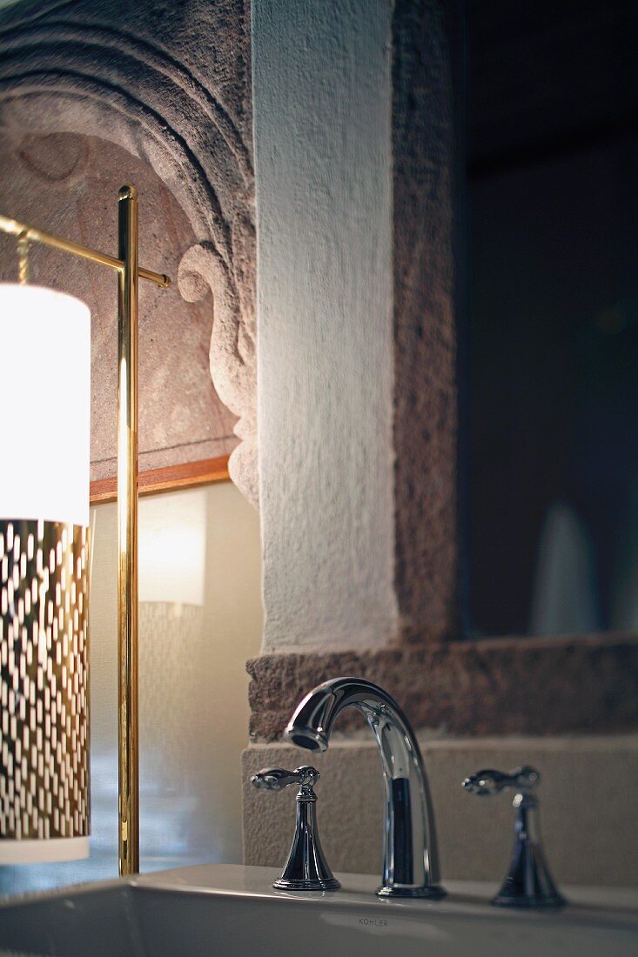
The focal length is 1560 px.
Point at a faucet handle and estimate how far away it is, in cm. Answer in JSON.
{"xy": [526, 839], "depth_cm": 112.0}
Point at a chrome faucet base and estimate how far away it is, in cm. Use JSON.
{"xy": [396, 773], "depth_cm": 117.7}
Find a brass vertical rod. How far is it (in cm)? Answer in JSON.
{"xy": [127, 525], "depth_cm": 140.4}
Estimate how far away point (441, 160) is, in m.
1.278
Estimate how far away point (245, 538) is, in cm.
137.8
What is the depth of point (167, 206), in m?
1.462
